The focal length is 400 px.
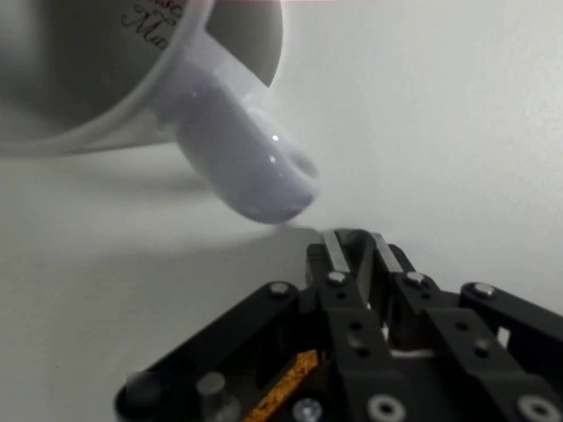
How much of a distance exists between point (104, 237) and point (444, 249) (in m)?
0.151

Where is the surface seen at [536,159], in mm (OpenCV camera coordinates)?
(100, -20, 159)

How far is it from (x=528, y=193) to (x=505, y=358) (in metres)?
0.100

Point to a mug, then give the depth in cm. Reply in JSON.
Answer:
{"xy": [103, 64], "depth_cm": 15.8}

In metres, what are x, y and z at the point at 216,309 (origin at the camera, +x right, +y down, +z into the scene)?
(-0.030, 0.046, 0.186)

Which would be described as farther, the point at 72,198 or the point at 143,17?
the point at 72,198

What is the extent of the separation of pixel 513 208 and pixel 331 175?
74 mm

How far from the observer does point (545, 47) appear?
0.495 ft

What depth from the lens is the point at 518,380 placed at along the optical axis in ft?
0.250

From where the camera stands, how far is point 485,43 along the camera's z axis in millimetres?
153

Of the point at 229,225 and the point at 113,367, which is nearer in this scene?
the point at 229,225

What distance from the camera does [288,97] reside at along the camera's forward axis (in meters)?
0.164

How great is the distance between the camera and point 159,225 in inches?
7.09

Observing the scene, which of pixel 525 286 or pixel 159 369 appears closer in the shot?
pixel 159 369

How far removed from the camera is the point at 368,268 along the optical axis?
0.513ft

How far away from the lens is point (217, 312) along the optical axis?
186 mm

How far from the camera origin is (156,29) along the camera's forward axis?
15.9 centimetres

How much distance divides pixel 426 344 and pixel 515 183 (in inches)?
3.67
